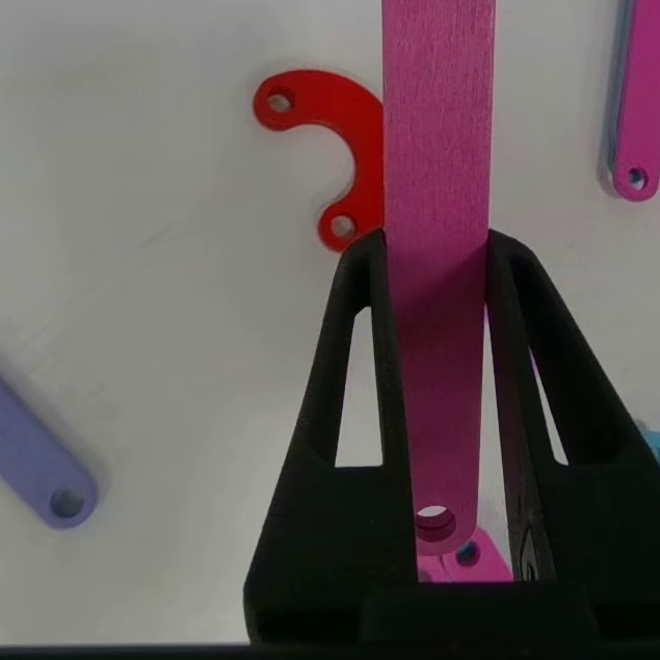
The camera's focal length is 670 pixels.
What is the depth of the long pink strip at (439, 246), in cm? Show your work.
Real size ≈ 1.8 cm
Edges: (386, 248), (486, 246)
Size in pixels = √((486 − 386)² + (248 − 246)²) = 100 px
Depth = focal length × real size ÷ size in pixels = 670 × 1.8 ÷ 100 = 12.1 cm
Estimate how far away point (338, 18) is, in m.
0.257
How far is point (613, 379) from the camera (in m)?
0.268
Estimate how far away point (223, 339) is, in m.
0.235
